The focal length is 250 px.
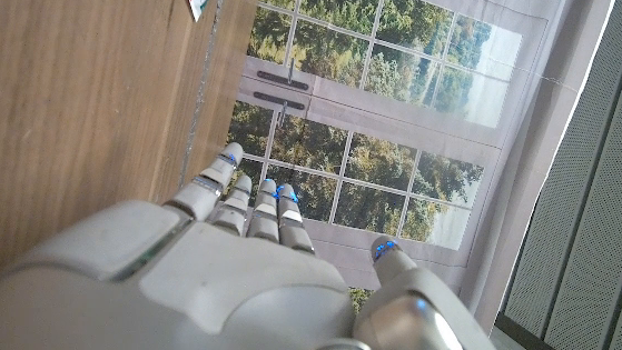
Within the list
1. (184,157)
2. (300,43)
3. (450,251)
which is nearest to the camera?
(184,157)

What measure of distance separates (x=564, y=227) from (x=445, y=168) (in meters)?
0.989

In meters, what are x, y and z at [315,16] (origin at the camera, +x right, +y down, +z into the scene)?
(0.009, -0.353, 0.604)

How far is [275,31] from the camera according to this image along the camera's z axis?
0.593m

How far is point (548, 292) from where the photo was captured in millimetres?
1186

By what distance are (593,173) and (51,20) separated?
1.731 metres

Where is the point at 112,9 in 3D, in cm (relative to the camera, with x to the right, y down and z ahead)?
(-12.1, -9.3, 15.0)

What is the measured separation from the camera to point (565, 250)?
3.838 feet

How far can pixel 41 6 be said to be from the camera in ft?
0.357

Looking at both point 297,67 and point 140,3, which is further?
point 297,67

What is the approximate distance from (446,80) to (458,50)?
0.075 m

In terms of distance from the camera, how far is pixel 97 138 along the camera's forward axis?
0.162m

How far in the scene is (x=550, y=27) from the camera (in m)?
0.683

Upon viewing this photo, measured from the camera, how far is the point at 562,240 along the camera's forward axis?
1190 mm

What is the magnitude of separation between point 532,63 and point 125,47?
907 mm

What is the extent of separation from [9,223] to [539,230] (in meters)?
1.757

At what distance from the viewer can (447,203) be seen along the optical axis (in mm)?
705

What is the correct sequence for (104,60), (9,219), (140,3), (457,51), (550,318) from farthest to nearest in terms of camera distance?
(550,318)
(457,51)
(140,3)
(104,60)
(9,219)

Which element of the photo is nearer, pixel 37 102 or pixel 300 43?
pixel 37 102

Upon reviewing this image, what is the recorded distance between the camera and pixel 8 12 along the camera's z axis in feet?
0.319

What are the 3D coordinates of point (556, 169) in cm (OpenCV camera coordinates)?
(122.2, -2.5, 127.7)

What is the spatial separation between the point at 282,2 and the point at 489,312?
0.959 m

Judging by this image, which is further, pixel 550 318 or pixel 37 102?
pixel 550 318
